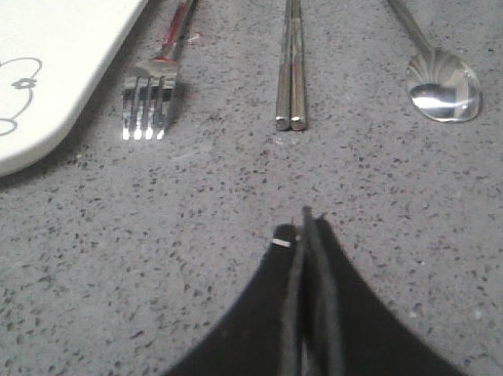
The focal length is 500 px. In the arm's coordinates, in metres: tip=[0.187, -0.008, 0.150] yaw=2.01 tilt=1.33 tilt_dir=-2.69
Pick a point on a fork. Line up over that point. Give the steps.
Fork: at (160, 79)
Going straight down, the gripper lands at: (314, 367)
Offset right in the image ≈ -0.069 m
Offset up in the image ≈ 0.134 m
Image right, in the arm's axes = (cos(yaw), sin(yaw)) = (cos(2.01), sin(2.01)) = (-0.425, 0.905)
Image up, in the arm's axes = (-sin(yaw), cos(yaw)) = (-0.905, -0.425)
Move = offset right * image right + offset up * image up = -0.069 * (-0.425, 0.905) + 0.134 * (-0.905, -0.425) = (-0.092, -0.119) m
New position = tip + move = (0.187, -0.008) + (-0.092, -0.119) = (0.095, -0.127) m
Distance to move = sqrt((-0.092)^2 + (-0.119)^2) = 0.150 m
Lined up before the move (within 0.02 m)? 0.150 >= 0.02, so no
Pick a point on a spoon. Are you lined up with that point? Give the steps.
Spoon: at (432, 63)
Going straight down, the gripper lands at: (314, 367)
Offset right in the image ≈ 0.070 m
Offset up in the image ≈ 0.174 m
Image right, in the arm's axes = (cos(yaw), sin(yaw)) = (cos(2.01), sin(2.01)) = (-0.425, 0.905)
Image up, in the arm's axes = (-sin(yaw), cos(yaw)) = (-0.905, -0.425)
Move = offset right * image right + offset up * image up = 0.070 * (-0.425, 0.905) + 0.174 * (-0.905, -0.425) = (-0.187, -0.011) m
New position = tip + move = (0.187, -0.008) + (-0.187, -0.011) = (0.000, -0.019) m
Distance to move = sqrt((-0.187)^2 + (-0.011)^2) = 0.187 m
Lined up (within 0.02 m)? 0.187 >= 0.02, so no
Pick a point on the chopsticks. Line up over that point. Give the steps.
Chopsticks: at (292, 58)
Going straight down, the gripper lands at: (314, 367)
Offset right in the image ≈ -0.008 m
Offset up in the image ≈ 0.174 m
Image right, in the arm's axes = (cos(yaw), sin(yaw)) = (cos(2.01), sin(2.01)) = (-0.425, 0.905)
Image up, in the arm's axes = (-sin(yaw), cos(yaw)) = (-0.905, -0.425)
Move = offset right * image right + offset up * image up = -0.008 * (-0.425, 0.905) + 0.174 * (-0.905, -0.425) = (-0.154, -0.081) m
New position = tip + move = (0.187, -0.008) + (-0.154, -0.081) = (0.033, -0.089) m
Distance to move = sqrt((-0.154)^2 + (-0.081)^2) = 0.174 m
Lined up before the move (within 0.02 m)? 0.174 >= 0.02, so no
